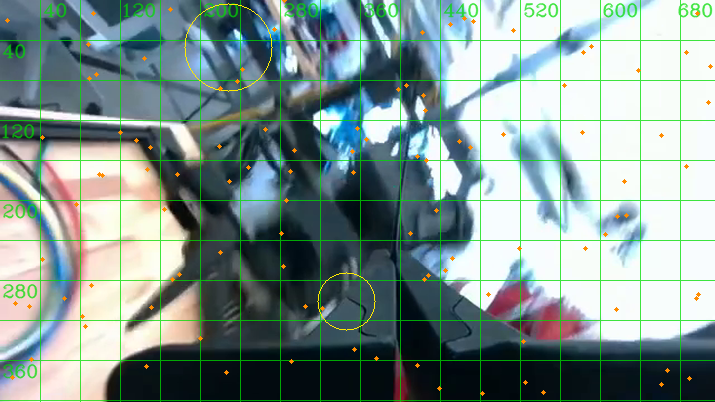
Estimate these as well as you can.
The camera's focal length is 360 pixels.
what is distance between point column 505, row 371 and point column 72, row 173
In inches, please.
Roughly 22.2 in.
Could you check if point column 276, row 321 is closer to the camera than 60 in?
Yep.
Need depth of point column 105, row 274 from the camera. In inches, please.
Roughly 16.9 in.
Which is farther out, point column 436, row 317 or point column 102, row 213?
Point column 102, row 213.
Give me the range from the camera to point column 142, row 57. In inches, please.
Roughly 60.8 in.
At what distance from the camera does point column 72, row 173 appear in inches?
Roughly 17.8 in.
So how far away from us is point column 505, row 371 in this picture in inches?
Roughly 1.6 in.
